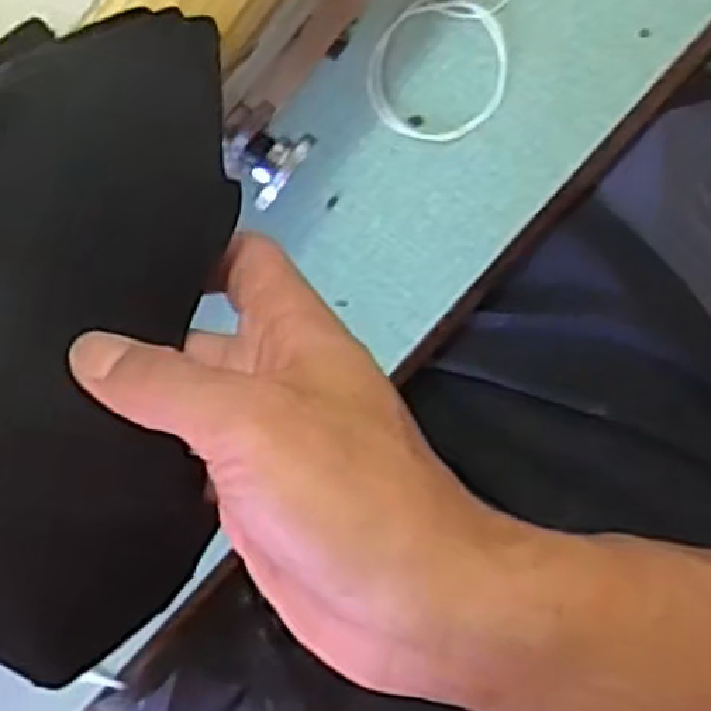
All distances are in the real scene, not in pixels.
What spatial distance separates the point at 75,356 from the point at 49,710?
0.28 metres

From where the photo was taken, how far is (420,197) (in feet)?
1.48

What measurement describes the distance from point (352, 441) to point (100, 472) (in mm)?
84

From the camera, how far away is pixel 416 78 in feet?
1.44

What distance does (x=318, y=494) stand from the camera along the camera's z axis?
0.24 meters

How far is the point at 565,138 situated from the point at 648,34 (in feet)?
0.18

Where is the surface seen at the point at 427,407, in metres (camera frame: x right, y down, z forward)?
(0.033, 0.024, 0.515)

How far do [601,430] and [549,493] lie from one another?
0.114 feet

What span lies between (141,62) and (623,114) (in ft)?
0.79

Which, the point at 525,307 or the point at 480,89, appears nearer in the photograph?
the point at 480,89

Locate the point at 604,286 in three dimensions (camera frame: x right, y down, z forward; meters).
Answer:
(0.111, -0.033, 0.486)

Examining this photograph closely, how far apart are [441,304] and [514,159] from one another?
2.74 inches

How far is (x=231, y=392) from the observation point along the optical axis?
0.25 m

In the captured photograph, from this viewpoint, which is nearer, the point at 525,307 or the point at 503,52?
the point at 503,52

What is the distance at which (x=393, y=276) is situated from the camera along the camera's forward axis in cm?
45.5

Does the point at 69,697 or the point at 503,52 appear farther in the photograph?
the point at 69,697

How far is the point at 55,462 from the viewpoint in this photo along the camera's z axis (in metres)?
0.29

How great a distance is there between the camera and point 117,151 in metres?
0.28

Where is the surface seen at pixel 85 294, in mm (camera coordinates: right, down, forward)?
(-78, -17, 287)

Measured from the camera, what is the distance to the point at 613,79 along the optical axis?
0.44 m

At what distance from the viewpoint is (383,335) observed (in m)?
0.46
